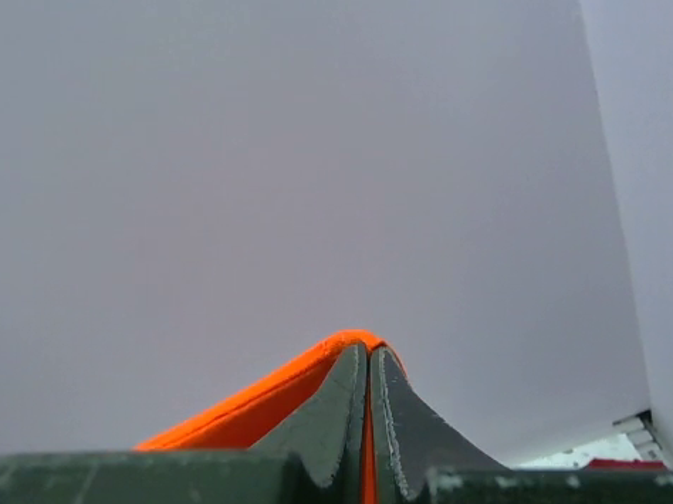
* **camera range to the point at x=200, y=98 (millimetres):** 690
* **the point at x=190, y=337 depth estimate (millimetres):** 813
* **Euclidean the point at x=200, y=98–the point at x=580, y=388 (millimetres):** 698
* **viewer distance to the point at x=580, y=388 (millimetres):** 854
* **3D dist the point at x=626, y=74 to the point at x=190, y=337 (millimetres):** 652
* **more remote of the point at x=626, y=74 and the point at x=141, y=256:** point at x=141, y=256
* **measured depth of the point at x=361, y=229 (millimetres):** 752
* **the point at x=73, y=315 distance from viewpoint (millimetres):** 799
